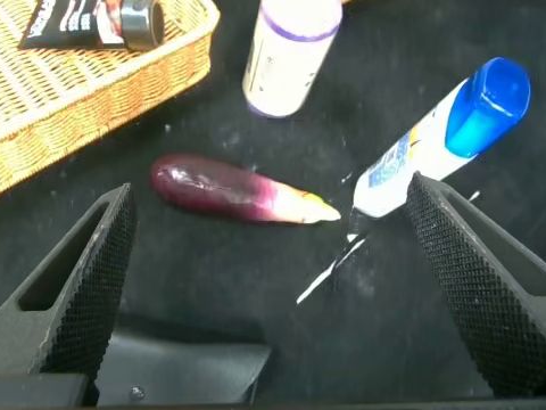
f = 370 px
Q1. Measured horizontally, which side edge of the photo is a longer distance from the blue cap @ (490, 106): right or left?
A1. left

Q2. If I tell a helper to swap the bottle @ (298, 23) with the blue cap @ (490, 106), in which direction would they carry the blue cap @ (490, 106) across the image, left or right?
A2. left

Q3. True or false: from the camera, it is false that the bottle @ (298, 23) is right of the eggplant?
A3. false

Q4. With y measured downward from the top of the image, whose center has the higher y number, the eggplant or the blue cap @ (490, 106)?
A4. the eggplant

